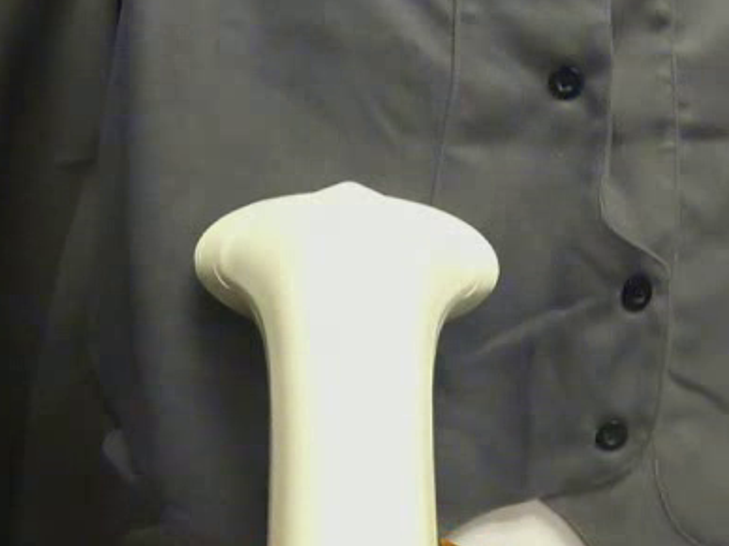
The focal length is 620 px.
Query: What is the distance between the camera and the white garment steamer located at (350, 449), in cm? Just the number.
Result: 12.0
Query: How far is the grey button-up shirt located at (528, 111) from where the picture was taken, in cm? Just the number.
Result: 26.1
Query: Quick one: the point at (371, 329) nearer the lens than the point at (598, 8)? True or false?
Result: True
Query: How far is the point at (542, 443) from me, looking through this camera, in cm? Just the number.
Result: 27.3
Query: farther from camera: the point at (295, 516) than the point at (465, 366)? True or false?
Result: False
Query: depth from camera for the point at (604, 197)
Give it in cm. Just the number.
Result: 25.7
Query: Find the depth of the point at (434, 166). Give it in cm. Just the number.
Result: 27.2
